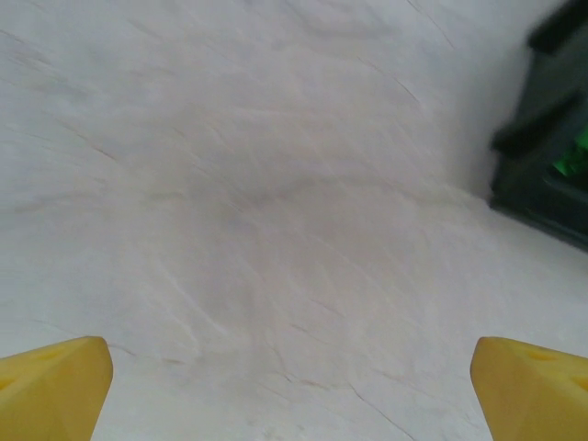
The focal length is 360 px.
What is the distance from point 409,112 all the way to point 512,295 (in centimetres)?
13.1

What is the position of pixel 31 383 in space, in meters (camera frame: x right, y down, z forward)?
(-0.048, 0.030, 0.067)

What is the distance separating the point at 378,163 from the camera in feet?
0.74

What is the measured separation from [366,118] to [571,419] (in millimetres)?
196

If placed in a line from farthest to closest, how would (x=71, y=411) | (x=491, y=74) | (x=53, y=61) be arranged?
(x=491, y=74) → (x=53, y=61) → (x=71, y=411)

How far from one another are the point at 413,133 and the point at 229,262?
0.14 meters

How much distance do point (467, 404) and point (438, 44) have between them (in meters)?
0.23

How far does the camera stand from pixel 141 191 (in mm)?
203

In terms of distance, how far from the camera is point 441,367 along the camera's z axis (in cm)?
20.2

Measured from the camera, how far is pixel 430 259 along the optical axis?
21.5 centimetres

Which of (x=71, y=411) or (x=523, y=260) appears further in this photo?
(x=523, y=260)

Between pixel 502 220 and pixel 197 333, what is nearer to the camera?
pixel 197 333

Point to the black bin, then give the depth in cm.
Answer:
(547, 138), 17.6 cm

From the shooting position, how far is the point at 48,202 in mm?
196

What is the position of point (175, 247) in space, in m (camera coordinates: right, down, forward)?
(-0.062, 0.014, 0.199)

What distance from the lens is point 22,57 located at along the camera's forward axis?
21.2cm

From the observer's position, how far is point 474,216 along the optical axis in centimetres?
22.5

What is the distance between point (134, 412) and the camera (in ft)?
0.58
